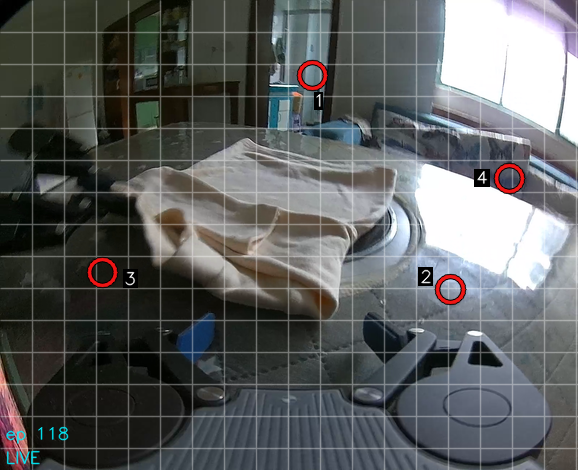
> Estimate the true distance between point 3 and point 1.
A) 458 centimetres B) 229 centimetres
A
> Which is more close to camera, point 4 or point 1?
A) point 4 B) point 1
A
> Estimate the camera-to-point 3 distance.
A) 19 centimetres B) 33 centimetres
A
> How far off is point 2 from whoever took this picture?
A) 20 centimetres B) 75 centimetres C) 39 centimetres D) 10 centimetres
A
